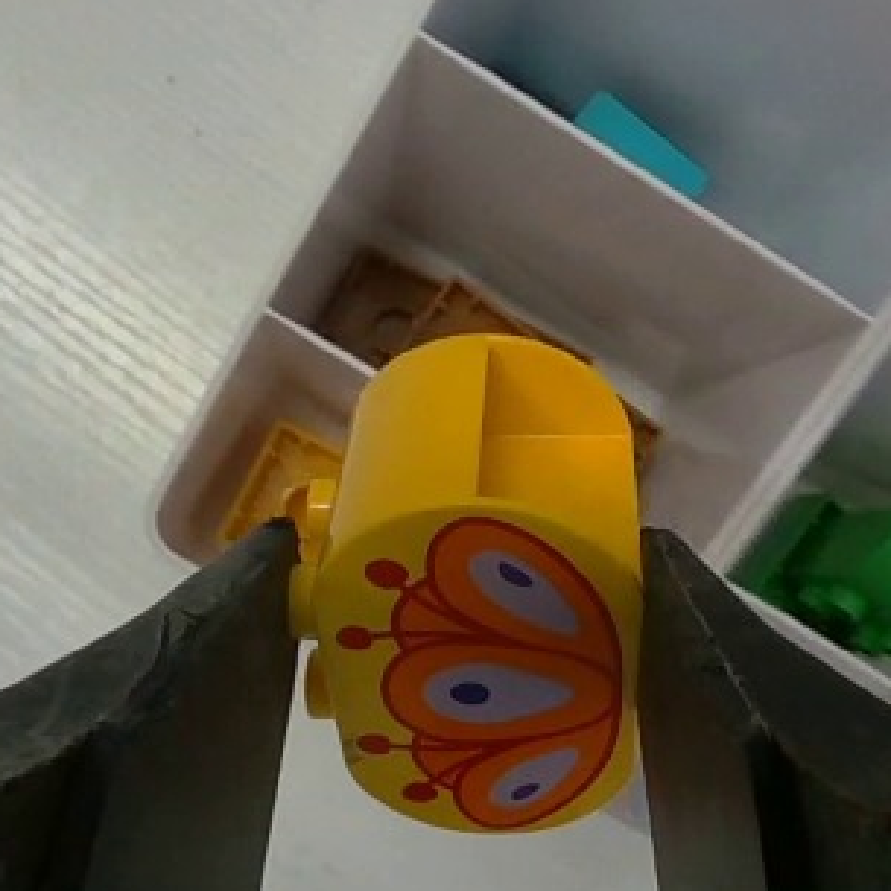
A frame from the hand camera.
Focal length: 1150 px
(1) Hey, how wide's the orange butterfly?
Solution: The orange butterfly: about 1.6 inches.
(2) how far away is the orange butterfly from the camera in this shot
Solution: Looks like 4.8 inches.
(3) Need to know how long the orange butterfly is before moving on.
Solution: Estimated 2.7 inches.
